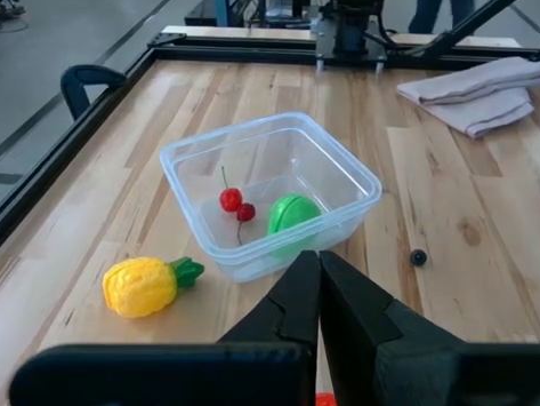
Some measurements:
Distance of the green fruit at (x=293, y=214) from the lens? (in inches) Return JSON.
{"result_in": 13.3}
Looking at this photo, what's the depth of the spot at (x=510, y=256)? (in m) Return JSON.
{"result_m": 0.344}
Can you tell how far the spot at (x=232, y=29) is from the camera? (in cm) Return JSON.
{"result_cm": 81.9}
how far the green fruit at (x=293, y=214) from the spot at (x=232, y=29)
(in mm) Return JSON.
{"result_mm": 629}
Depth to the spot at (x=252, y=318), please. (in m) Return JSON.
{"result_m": 0.066}
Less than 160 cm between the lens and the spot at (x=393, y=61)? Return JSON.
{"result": true}
